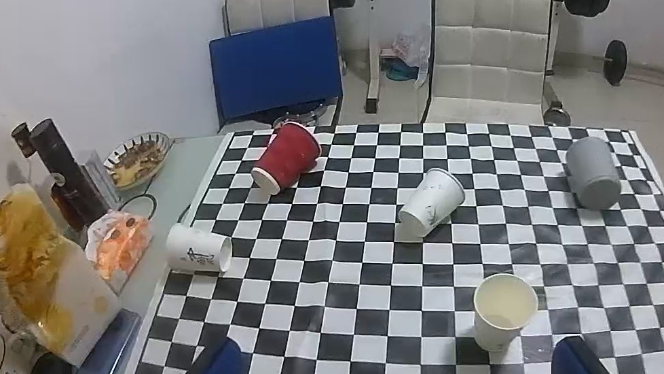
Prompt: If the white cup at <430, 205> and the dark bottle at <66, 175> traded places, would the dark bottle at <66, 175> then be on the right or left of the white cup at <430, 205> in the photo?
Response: right

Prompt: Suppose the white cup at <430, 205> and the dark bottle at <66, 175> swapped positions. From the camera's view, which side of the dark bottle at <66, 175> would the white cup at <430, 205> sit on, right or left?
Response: left

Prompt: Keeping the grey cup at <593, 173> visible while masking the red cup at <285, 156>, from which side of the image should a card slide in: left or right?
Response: left

